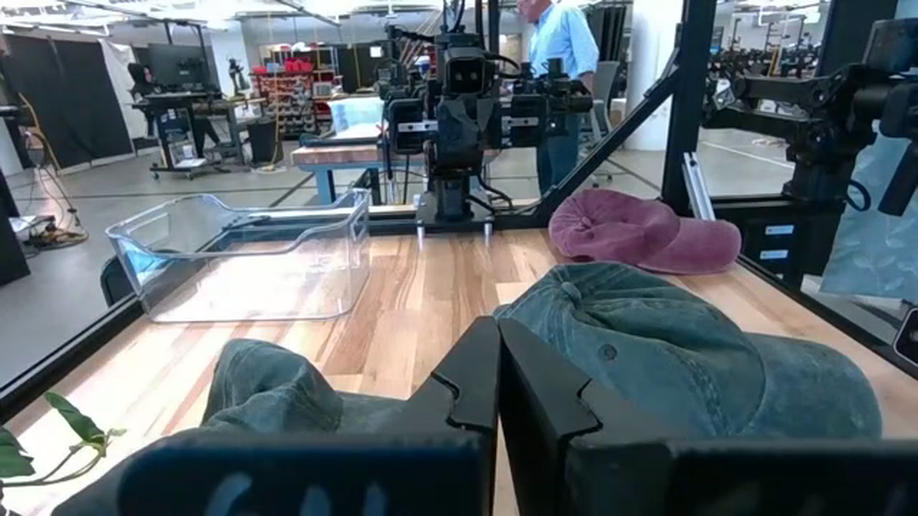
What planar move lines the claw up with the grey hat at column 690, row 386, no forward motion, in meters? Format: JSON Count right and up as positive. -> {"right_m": 0.132, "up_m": -0.117}
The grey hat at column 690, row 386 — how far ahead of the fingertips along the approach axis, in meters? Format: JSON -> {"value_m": 0.149}
